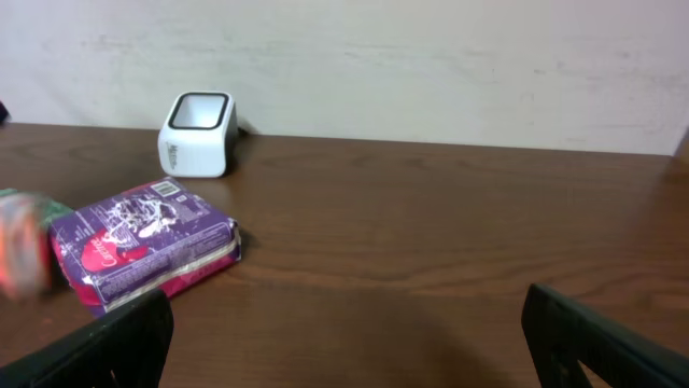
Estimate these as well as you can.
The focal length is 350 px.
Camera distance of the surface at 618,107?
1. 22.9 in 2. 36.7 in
1. 22.9 in
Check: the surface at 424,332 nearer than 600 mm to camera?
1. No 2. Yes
2. Yes
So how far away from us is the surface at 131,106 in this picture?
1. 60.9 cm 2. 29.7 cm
1. 60.9 cm
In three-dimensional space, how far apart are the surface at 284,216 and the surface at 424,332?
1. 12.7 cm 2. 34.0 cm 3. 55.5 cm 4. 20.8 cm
4. 20.8 cm
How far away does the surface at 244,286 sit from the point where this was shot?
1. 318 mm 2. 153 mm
1. 318 mm
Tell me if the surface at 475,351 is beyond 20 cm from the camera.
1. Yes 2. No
1. Yes
